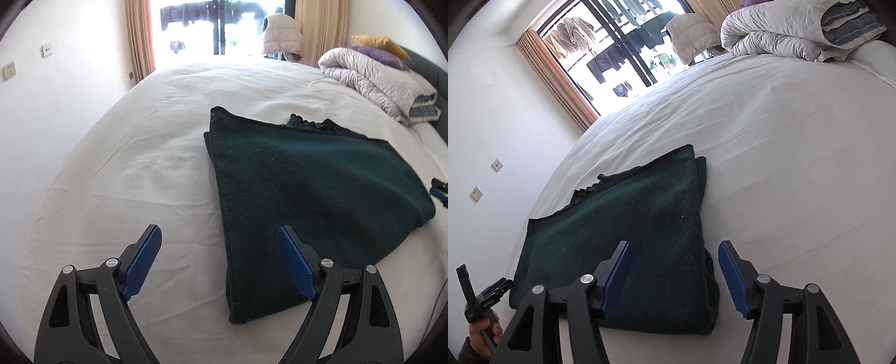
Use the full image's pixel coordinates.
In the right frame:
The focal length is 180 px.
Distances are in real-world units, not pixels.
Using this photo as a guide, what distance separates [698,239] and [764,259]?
60 mm

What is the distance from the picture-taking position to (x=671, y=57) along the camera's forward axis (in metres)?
2.678

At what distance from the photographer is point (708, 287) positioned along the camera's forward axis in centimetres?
12.2

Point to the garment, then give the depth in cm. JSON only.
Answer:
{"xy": [630, 228], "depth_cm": 20.0}

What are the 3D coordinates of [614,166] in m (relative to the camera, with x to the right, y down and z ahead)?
(-0.137, -0.039, 0.411)

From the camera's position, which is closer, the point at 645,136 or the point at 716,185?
the point at 716,185

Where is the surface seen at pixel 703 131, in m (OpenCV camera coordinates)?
(0.059, -0.094, 0.318)

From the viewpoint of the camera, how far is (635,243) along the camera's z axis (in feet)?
0.588

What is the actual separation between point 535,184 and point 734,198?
179.5 cm

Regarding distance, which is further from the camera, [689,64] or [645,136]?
[689,64]

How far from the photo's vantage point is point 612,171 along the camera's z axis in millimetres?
395

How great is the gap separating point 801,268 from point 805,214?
0.051 meters

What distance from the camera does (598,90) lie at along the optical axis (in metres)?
3.038

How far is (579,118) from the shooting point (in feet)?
6.912

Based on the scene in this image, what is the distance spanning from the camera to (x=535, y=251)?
28.7 cm

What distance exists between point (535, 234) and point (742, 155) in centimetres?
49.1

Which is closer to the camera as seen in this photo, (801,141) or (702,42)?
(801,141)

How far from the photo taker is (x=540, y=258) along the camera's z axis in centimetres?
25.6
